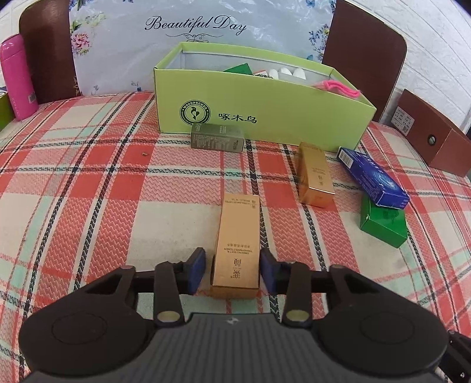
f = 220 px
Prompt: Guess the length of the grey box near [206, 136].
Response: Estimated 2.3 inches.

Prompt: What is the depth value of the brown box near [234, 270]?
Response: 5.0 inches from the camera.

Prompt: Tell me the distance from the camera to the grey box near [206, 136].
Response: Around 9.2 inches.

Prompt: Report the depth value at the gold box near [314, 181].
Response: Somewhere near 8.0 inches.

